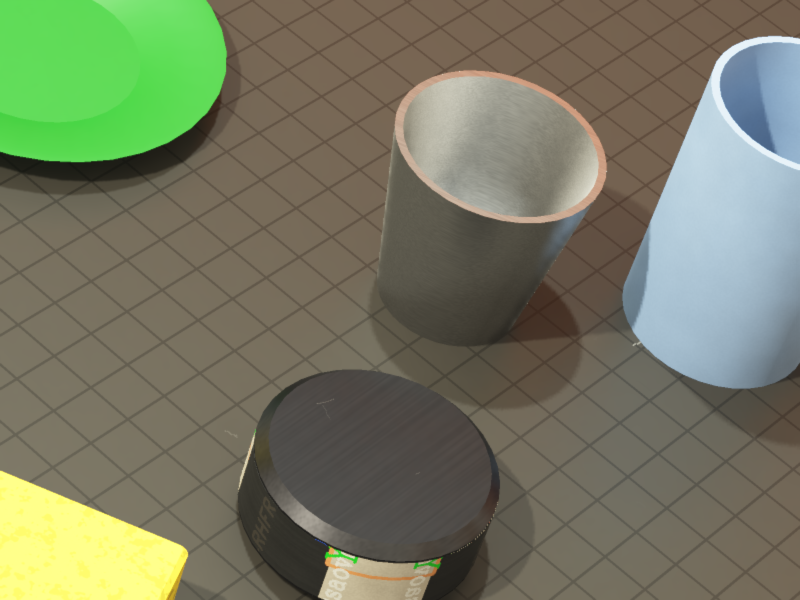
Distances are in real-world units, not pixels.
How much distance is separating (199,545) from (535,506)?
0.411 ft

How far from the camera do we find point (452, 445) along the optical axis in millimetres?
1099

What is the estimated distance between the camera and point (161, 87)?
4.029ft

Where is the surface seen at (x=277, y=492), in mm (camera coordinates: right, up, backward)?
(-40, -63, -1068)

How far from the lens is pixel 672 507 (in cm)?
115.3

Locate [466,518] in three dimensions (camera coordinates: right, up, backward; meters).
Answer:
(0.022, -0.072, -1.078)

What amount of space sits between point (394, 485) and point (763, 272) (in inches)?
6.70

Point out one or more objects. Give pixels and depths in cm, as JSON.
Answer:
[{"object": "can", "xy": [367, 488], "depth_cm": 107.6}]

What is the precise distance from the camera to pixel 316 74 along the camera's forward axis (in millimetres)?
1270

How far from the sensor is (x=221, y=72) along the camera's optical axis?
4.053ft

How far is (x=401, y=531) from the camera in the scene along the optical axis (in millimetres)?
1067

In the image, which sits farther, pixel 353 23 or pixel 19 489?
pixel 353 23

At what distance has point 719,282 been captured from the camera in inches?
46.04

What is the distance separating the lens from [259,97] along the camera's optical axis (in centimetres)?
125.3

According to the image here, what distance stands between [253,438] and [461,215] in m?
0.11

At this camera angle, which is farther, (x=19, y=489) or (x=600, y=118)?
(x=600, y=118)

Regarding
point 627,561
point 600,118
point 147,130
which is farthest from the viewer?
point 600,118

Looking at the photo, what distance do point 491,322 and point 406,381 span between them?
0.07 metres
